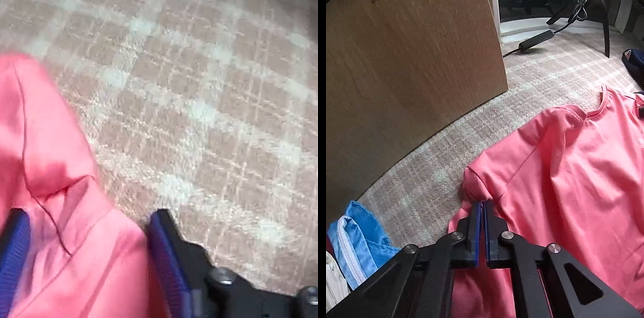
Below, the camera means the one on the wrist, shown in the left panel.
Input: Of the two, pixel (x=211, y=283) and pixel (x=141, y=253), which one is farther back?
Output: pixel (x=141, y=253)
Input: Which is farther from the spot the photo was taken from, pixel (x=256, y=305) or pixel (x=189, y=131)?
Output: pixel (x=189, y=131)
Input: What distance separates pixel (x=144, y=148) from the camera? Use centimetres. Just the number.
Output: 13.9
